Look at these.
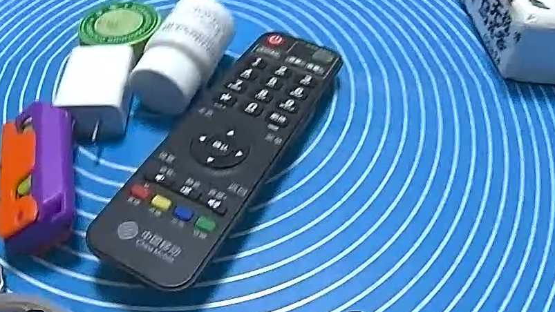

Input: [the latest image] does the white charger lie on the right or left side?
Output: left
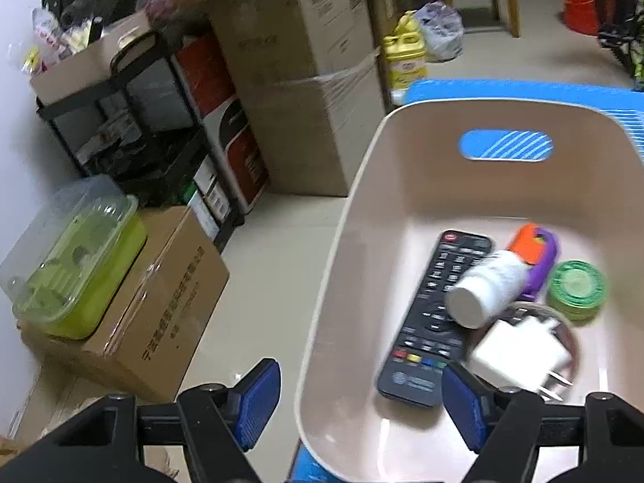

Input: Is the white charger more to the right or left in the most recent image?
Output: right
